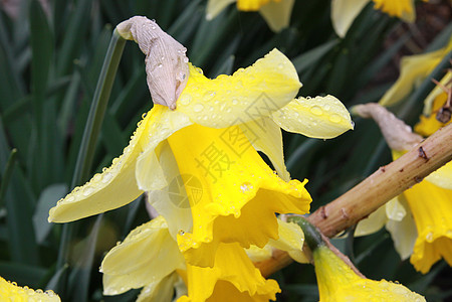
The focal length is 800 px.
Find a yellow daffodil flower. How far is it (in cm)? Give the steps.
Position in the image: (215, 158)
Endpoints: (55, 221), (339, 101)
Span in pixels = √((339 − 55)² + (221 − 101)²) = 308 px
True span ≈ 8.2 cm
Depth = focal length × true span / span in pixels = 800 × 8.2 / 308 = 21.3 cm
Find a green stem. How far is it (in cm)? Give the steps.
Position in the image: (92, 131)
Endpoints: (56, 270), (117, 32)
Span in pixels = √((117 − 56)² + (270 − 32)²) = 246 px
True span ≈ 8.0 cm
Depth = focal length × true span / span in pixels = 800 × 8.0 / 246 = 26.0 cm
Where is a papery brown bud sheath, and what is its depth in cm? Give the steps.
Position in the image: (159, 58)
Endpoints: (137, 16), (175, 108)
Span in pixels = √((175 − 137)² + (108 − 16)²) = 100 px
True span ≈ 2.7 cm
Depth = focal length × true span / span in pixels = 800 × 2.7 / 100 = 21.6 cm
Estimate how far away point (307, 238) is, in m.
0.234
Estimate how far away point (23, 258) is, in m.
0.349
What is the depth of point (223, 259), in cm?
22.1
